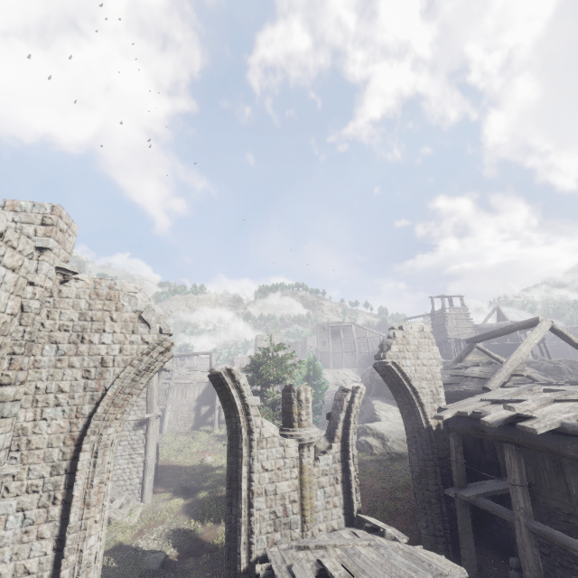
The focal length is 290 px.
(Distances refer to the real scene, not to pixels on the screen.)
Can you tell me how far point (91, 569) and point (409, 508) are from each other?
521 inches

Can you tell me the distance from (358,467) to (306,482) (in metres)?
13.1

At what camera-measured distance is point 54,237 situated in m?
7.66

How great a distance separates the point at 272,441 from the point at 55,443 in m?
5.41

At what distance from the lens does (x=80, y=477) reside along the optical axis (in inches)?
261

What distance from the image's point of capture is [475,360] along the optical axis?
17.6m

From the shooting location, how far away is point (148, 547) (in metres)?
12.0

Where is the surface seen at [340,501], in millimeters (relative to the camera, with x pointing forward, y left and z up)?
(9172, -1648, -6750)

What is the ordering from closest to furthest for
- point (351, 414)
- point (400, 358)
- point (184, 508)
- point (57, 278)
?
point (57, 278) < point (351, 414) < point (400, 358) < point (184, 508)

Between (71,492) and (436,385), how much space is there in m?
12.9

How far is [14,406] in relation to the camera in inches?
258

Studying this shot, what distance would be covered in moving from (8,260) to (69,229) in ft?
7.38

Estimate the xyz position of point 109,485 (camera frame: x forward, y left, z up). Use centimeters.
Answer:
(714, 443, -486)

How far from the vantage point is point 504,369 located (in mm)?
12172

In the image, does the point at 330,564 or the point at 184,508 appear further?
the point at 184,508

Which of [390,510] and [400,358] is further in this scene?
[390,510]

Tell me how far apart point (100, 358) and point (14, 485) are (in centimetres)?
298

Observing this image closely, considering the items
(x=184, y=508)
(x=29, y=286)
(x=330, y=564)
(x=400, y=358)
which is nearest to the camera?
(x=330, y=564)

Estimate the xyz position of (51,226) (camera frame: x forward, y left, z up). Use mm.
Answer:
(7617, 6248, 1654)

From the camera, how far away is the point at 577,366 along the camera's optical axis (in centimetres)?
3067

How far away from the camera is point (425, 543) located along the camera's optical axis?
415 inches

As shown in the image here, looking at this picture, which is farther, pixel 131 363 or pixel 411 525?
pixel 411 525

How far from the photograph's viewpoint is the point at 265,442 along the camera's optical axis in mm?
8602
